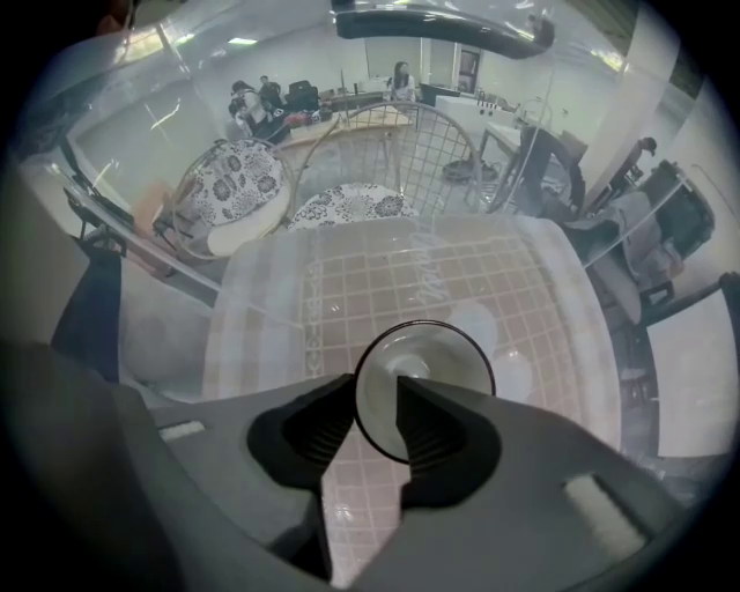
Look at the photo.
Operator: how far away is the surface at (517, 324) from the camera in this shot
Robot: It's about 7.1 in away.
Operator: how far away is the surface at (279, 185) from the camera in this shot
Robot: It's about 24.0 in away.
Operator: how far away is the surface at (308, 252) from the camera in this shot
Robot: It's about 9.7 in away.
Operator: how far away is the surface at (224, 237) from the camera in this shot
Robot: It's about 21.6 in away.
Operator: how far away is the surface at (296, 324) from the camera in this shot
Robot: It's about 8.0 in away.
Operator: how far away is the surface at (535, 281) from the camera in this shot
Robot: It's about 7.9 in away.
